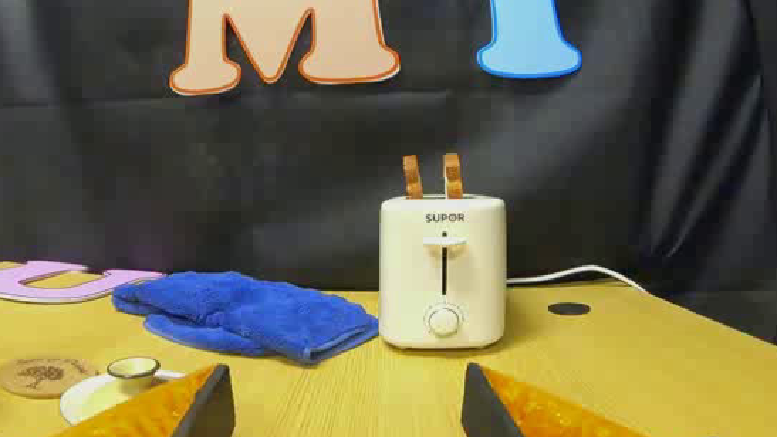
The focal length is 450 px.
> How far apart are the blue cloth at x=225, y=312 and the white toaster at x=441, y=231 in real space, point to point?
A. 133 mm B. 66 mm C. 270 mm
C
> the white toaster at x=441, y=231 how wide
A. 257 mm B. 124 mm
B
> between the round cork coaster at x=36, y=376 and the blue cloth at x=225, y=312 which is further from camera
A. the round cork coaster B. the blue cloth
B
